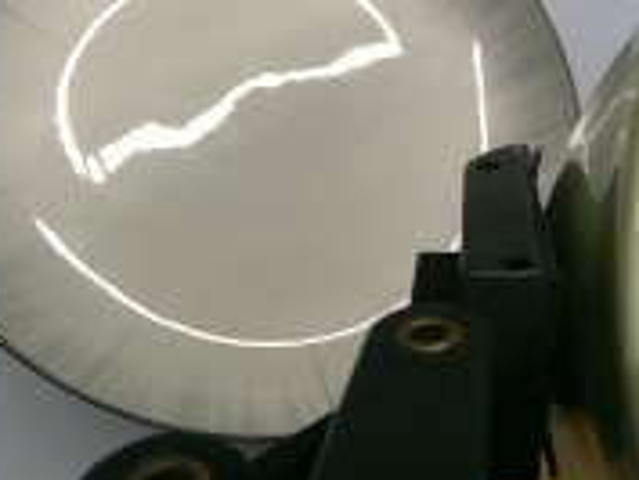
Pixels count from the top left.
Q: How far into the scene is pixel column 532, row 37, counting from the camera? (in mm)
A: 244 millimetres
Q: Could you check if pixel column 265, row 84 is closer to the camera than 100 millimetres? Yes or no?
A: No
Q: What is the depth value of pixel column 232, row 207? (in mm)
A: 232 millimetres
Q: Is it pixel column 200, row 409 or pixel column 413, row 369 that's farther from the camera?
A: Pixel column 200, row 409
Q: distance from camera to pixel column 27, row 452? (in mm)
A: 214 millimetres
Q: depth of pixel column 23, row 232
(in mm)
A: 218 millimetres
